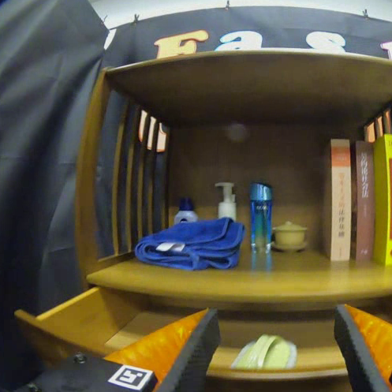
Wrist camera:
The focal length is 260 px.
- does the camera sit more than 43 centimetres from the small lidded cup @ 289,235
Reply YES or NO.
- YES.
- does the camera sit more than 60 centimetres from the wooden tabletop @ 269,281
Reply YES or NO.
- NO.
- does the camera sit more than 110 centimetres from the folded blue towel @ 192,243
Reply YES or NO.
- NO.
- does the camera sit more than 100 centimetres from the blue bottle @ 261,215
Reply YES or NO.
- NO.
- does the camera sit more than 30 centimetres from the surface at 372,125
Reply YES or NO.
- YES.
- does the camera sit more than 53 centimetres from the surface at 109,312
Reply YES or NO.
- NO.
